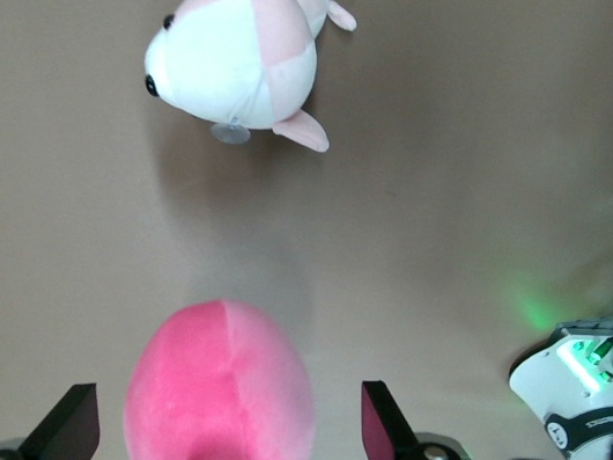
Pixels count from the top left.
Would the gripper still be short of the puppy at column 234, row 56 after advancing 5 centimeters in the direction it points? True or false?
true
Along the gripper frame's vertical axis, how far is the puppy at column 234, row 56 from where the gripper points?
14.8 centimeters up
